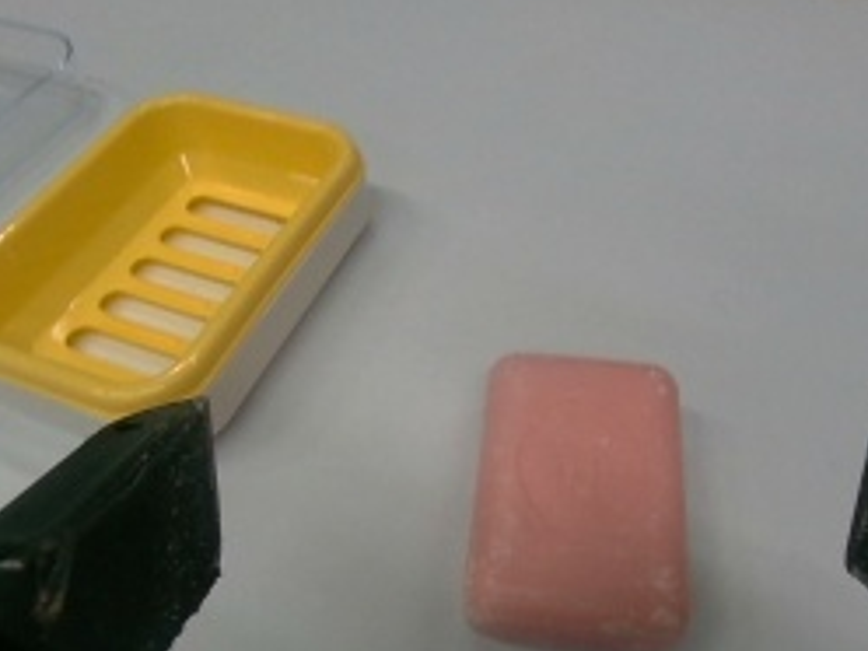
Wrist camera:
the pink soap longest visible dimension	77 mm
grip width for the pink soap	51 mm
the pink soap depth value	185 mm
